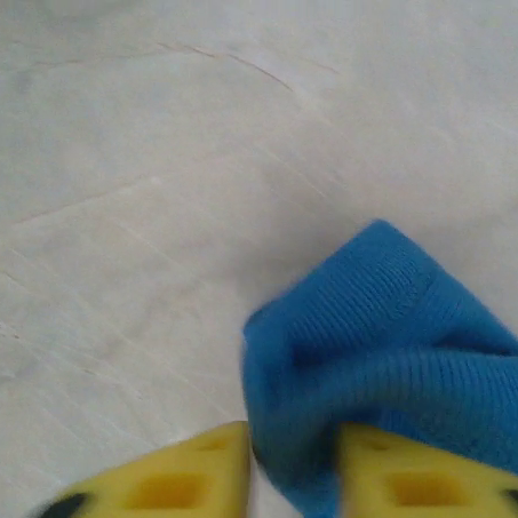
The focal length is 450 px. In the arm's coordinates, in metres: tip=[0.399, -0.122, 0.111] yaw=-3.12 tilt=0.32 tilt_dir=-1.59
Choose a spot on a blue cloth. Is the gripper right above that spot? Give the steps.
Blue cloth: at (379, 340)
Going straight down, the gripper lands at: (295, 445)
Offset right in the image ≈ 0.020 m
Offset up in the image ≈ 0.017 m
Image right, in the arm's axes = (cos(yaw), sin(yaw)) = (cos(-3.12), sin(-3.12)) = (-1.000, -0.022)
Image up, in the arm's axes = (-sin(yaw), cos(yaw)) = (0.022, -1.000)
Move = offset right × image right + offset up × image up = 0.020 × (-1.000, -0.022) + 0.017 × (0.022, -1.000) = (-0.020, -0.017) m
Target = tip + move = (0.399, -0.122) + (-0.020, -0.017) = (0.379, -0.139) m
Distance to move = √((-0.020)² + (-0.017)²) = 0.026 m
Lined up (within 0.02 m)? 0.026 ≥ 0.02, so no
